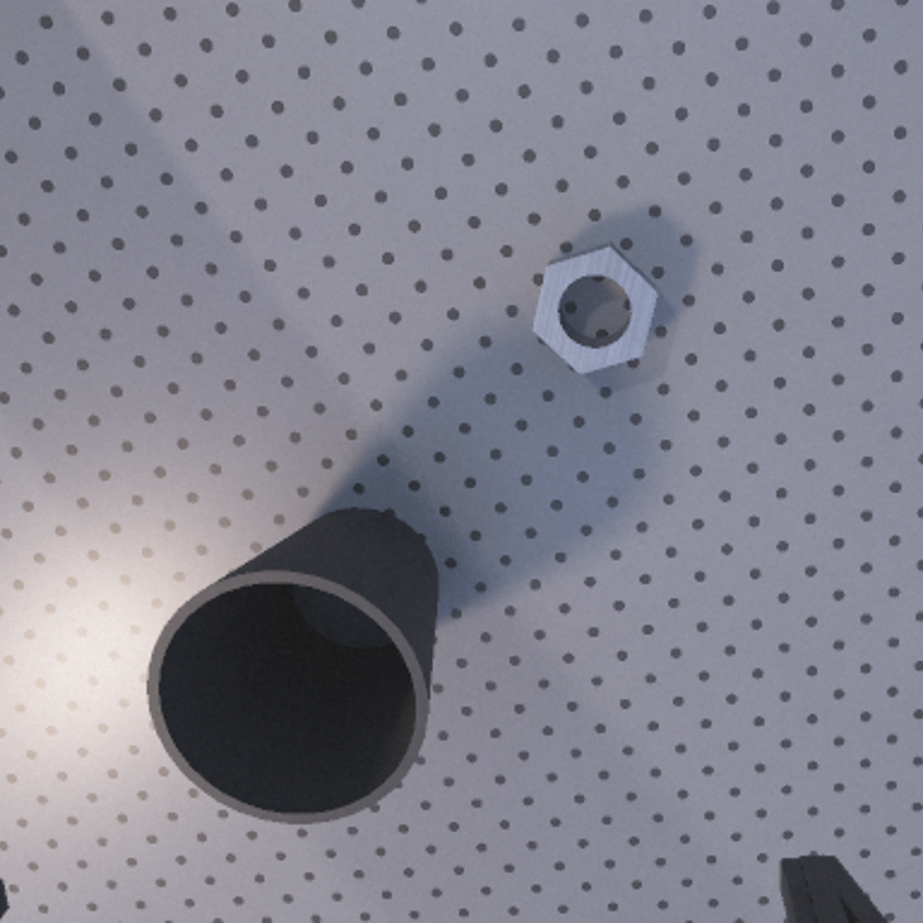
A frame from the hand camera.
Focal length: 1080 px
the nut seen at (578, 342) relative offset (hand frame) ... 1in to the right; 1in up; 7in forward.
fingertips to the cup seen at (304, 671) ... 8in.
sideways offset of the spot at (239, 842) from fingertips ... 4in to the left.
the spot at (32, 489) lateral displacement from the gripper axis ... 6in to the left.
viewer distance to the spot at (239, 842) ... 15in.
